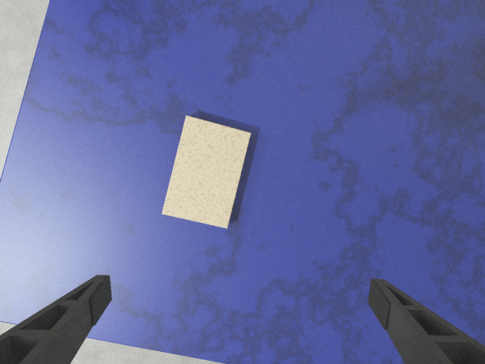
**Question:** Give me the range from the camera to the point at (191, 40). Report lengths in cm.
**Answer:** 40.2 centimeters

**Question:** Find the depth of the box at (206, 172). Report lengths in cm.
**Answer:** 39.0 centimeters

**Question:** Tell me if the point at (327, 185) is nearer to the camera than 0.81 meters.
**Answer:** yes

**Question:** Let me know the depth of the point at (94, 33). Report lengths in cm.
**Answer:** 38.5 centimeters

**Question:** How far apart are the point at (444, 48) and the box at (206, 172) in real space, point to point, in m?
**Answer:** 0.367 meters

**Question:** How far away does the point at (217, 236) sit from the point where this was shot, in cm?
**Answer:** 41.6 centimeters

